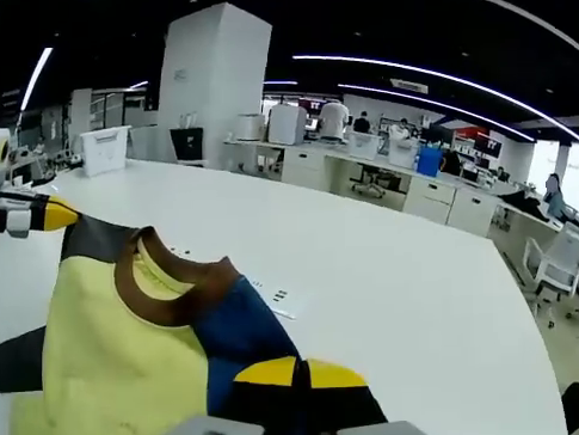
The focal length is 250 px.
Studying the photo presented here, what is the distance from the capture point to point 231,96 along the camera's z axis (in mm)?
2681

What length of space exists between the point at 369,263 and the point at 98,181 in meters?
1.127

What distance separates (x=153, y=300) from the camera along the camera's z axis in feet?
0.509

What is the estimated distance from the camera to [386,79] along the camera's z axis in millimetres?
5137

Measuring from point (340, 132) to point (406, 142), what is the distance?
244.6 cm

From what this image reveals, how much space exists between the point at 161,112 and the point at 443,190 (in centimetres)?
326.5

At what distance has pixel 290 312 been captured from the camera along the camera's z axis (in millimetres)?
323

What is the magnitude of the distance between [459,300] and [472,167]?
4767 millimetres

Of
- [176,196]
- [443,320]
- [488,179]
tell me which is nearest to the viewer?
[443,320]

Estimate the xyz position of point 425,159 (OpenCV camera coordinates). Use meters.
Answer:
(1.152, -0.518, 1.895)

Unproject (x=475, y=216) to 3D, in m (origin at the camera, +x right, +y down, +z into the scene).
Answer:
(1.531, -0.042, 1.671)

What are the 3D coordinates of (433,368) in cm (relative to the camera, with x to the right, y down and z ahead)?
(17.9, 18.3, 23.2)

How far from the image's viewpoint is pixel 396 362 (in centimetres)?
24.6

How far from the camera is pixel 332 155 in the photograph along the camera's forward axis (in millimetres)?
2134

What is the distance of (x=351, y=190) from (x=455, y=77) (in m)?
2.948

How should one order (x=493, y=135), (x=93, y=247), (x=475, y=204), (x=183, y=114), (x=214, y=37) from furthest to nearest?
(x=493, y=135) → (x=183, y=114) → (x=214, y=37) → (x=475, y=204) → (x=93, y=247)

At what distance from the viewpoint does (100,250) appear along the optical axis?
0.178 m

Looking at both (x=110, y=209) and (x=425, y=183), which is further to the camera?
(x=425, y=183)

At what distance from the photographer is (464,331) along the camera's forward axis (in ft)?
0.951

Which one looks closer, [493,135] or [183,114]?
[183,114]

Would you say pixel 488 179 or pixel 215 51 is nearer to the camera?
pixel 215 51

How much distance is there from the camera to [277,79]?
604.0 cm

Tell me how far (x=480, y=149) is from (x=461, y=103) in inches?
58.42
